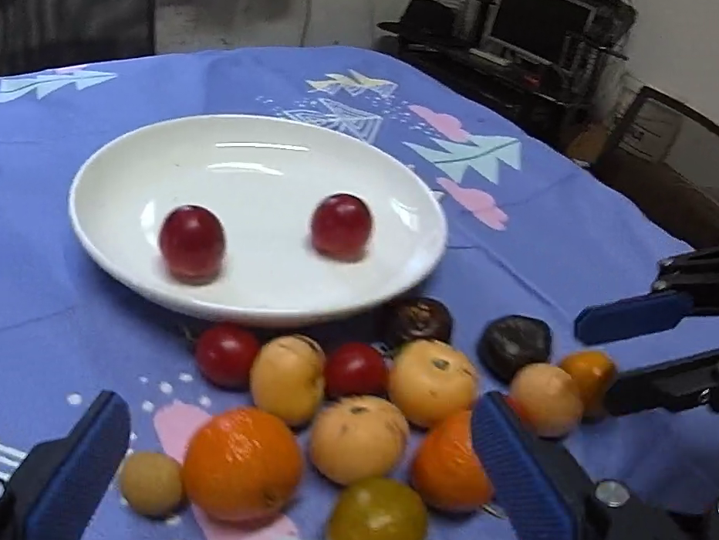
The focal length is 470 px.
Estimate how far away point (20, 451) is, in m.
0.174
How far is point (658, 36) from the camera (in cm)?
118.3
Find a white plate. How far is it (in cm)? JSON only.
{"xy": [261, 172], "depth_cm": 39.0}
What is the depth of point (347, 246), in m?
0.298
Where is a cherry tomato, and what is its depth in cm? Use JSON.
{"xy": [227, 351], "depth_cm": 21.7}
